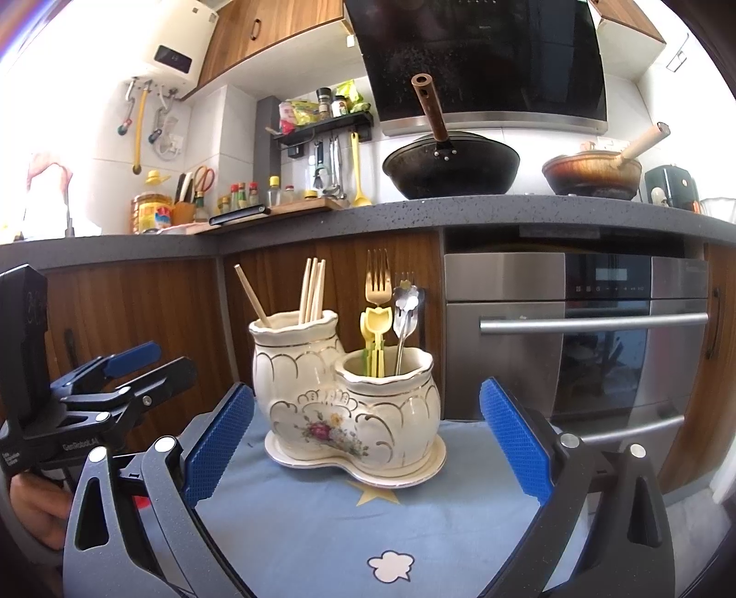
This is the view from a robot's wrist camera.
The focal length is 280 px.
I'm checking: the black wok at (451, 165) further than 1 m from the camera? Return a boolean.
false

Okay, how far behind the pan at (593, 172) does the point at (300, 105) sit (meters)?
0.45 m

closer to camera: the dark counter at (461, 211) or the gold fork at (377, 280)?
the gold fork

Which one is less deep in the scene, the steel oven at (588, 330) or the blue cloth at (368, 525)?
the blue cloth

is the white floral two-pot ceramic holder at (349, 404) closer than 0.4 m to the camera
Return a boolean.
true

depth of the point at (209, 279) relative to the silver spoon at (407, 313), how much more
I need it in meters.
0.28 m

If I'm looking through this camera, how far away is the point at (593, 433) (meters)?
0.35 m

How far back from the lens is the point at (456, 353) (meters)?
0.44 m

